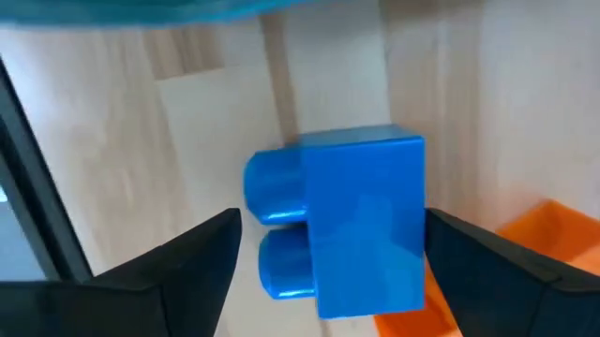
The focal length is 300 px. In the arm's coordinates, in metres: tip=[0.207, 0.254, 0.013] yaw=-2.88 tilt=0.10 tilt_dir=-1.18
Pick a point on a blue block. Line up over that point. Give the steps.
Blue block: pixel (361, 225)
Spot straight below the gripper: (333, 220)
Offset right in the picture ≈ 0.008 m
Offset up in the picture ≈ 0.003 m
Picture right, in the arm's axes = (cos(yaw), sin(yaw)) = (cos(-2.88), sin(-2.88)) = (-0.966, -0.259)
Picture up, in the arm's axes = (-sin(yaw), cos(yaw)) = (0.259, -0.966)
Move = offset right · picture right + offset up · picture up = 0.008 · (-0.966, -0.259) + 0.003 · (0.259, -0.966) = (-0.007, -0.005) m
New position = tip + move = (0.207, 0.254) + (-0.007, -0.005) = (0.200, 0.249) m
Distance to move = √((-0.007)² + (-0.005)²) = 0.009 m
Lined up before the move (within 0.02 m)? 0.009 < 0.02, so yes
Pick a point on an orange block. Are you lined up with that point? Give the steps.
Orange block: pixel (553, 233)
Spot straight below the gripper: (333, 220)
Offset right in the picture ≈ 0.085 m
Offset up in the picture ≈ -0.006 m
Picture right, in the arm's axes = (cos(yaw), sin(yaw)) = (cos(-2.88), sin(-2.88)) = (-0.966, -0.259)
Picture up, in the arm's axes = (-sin(yaw), cos(yaw)) = (0.259, -0.966)
Move = offset right · picture right + offset up · picture up = 0.085 · (-0.966, -0.259) + (-0.006) · (0.259, -0.966) = (-0.084, -0.016) m
New position = tip + move = (0.207, 0.254) + (-0.084, -0.016) = (0.123, 0.238) m
Distance to move = √((-0.084)² + (-0.016)²) = 0.086 m
Lined up (within 0.02 m)? 0.086 ≥ 0.02, so no
